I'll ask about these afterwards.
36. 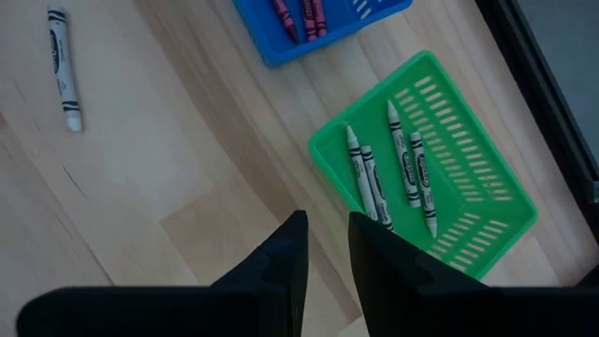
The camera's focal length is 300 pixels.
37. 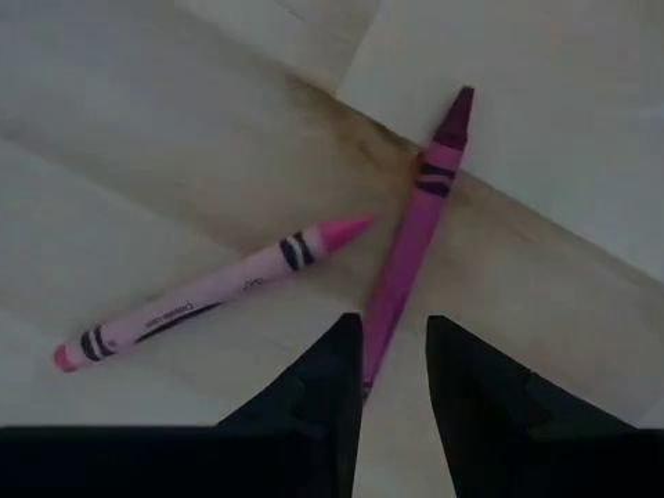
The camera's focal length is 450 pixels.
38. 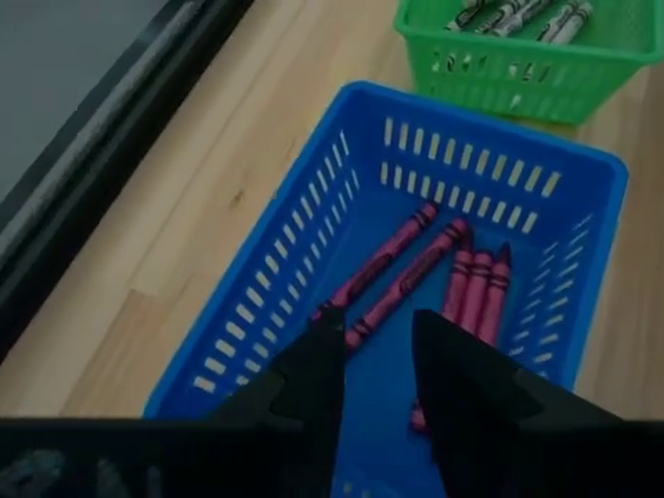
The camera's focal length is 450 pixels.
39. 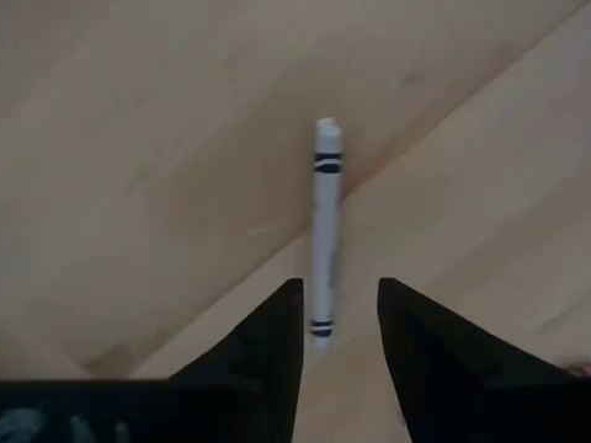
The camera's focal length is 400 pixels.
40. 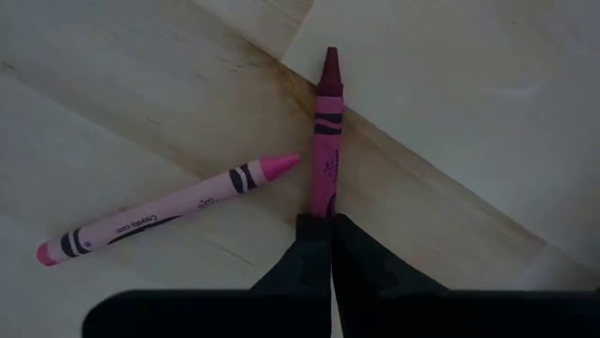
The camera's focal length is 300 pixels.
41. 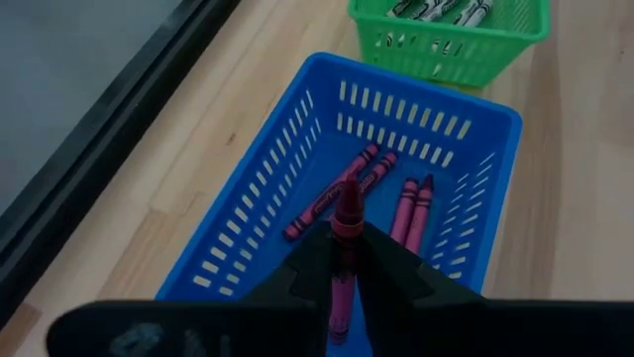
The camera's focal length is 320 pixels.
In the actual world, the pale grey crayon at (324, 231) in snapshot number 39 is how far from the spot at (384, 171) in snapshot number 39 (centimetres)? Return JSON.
{"estimate_cm": 3.0}
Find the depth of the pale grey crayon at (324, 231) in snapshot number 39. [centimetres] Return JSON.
{"estimate_cm": 14.3}
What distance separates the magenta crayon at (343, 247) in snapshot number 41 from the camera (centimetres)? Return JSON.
{"estimate_cm": 9.4}
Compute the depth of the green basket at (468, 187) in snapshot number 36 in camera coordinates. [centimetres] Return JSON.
{"estimate_cm": 25.8}
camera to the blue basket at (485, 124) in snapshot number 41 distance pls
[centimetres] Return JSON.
{"estimate_cm": 15.9}
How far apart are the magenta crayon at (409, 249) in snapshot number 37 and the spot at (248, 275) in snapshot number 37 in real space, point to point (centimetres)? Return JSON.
{"estimate_cm": 4.1}
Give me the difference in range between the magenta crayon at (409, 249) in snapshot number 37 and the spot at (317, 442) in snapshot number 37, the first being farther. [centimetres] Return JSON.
{"estimate_cm": 6.3}
